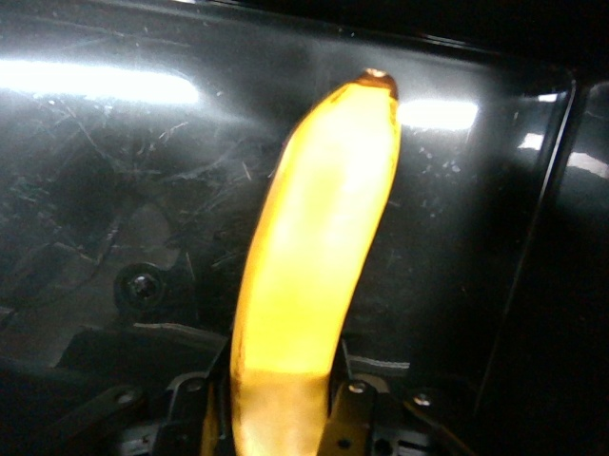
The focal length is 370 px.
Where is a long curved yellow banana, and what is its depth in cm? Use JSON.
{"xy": [326, 199], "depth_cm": 10.9}
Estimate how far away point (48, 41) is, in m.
0.13
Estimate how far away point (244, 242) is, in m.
0.15
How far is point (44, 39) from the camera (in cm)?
13.0
